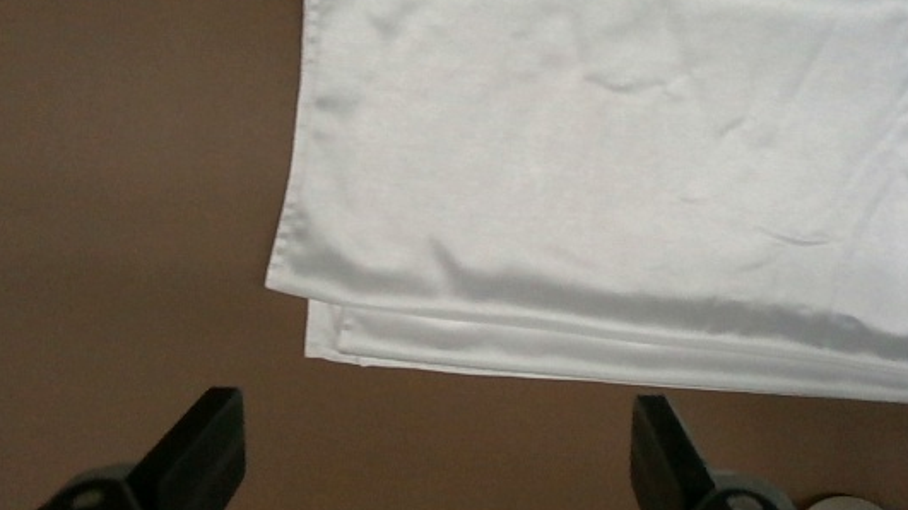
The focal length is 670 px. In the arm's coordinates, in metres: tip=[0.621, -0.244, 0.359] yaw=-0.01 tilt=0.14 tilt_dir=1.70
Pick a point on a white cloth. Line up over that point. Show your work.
White cloth: at (630, 153)
Going straight down, the gripper lands at: (478, 276)
Error right in the image: about 0.121 m
Error up in the image: about 0.092 m
Image right, in the arm's axes = (cos(yaw), sin(yaw)) = (cos(-0.01), sin(-0.01)) = (1.000, -0.010)
Image up, in the arm's axes = (-sin(yaw), cos(yaw)) = (0.010, 1.000)
Move = error right * image right + error up * image up = 0.121 * (1.000, -0.010) + 0.092 * (0.010, 1.000) = (0.122, 0.091) m
New position = tip + move = (0.621, -0.244) + (0.122, 0.091) = (0.743, -0.153) m
Length of the move = sqrt(0.122^2 + 0.091^2) = 0.152 m
Already lined up (within 0.02 m)? 0.152 >= 0.02, so no
